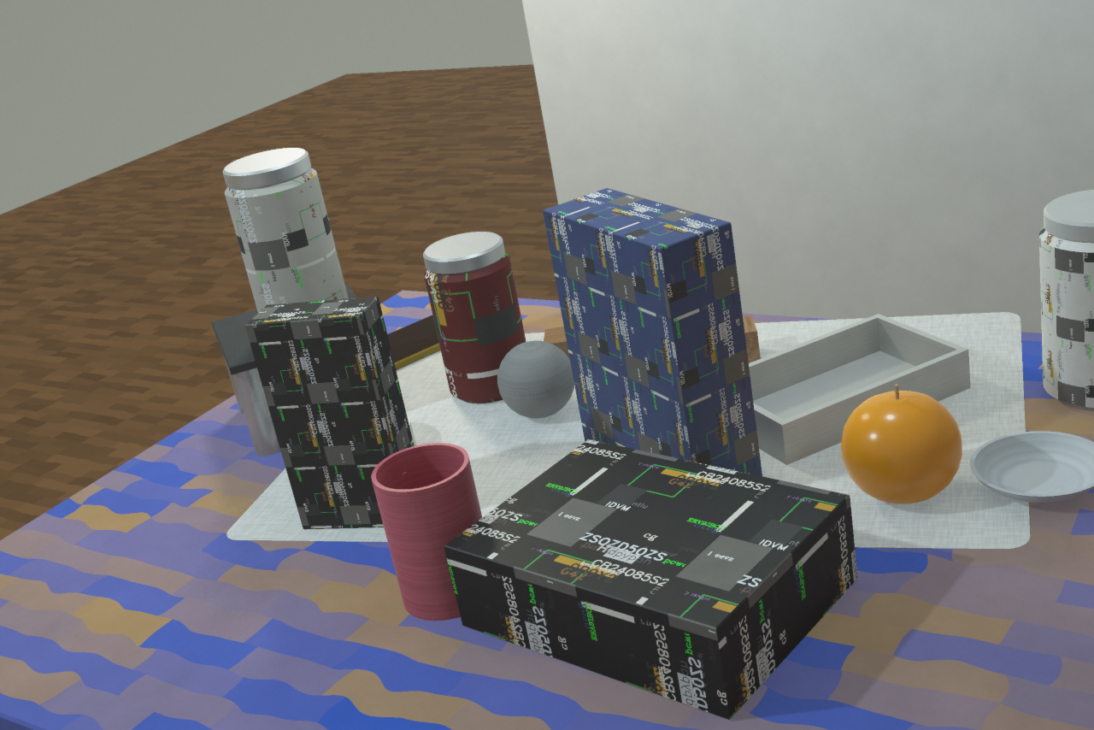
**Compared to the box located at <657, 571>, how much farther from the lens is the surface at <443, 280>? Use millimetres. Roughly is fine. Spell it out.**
Three hundred sixty-five millimetres.

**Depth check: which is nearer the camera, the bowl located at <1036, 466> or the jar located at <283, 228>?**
The bowl.

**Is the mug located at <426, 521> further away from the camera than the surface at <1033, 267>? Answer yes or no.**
No.

